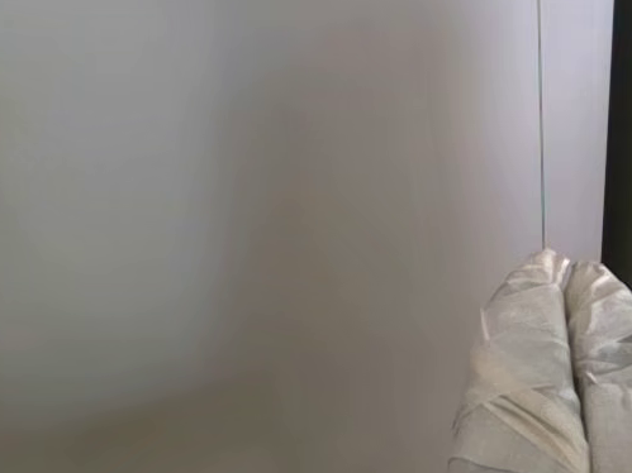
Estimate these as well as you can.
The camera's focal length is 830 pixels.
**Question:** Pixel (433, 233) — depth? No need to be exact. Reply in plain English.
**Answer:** The camera is 64 cm from pixel (433, 233).

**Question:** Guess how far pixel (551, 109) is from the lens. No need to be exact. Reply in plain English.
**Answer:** I'd say 63 cm.

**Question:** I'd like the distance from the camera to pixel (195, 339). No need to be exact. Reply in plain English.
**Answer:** Estimated at 60 cm.

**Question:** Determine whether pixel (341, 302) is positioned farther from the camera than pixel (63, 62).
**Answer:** Yes

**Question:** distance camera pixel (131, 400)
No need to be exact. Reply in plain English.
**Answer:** Pixel (131, 400) sits about 60 cm away.

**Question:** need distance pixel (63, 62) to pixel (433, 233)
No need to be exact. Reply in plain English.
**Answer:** I get 29 cm.

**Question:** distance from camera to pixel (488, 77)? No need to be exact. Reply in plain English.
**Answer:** I'd say 58 cm.

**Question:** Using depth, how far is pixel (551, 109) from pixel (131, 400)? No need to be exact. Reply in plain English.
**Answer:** Around 37 cm, point to point.

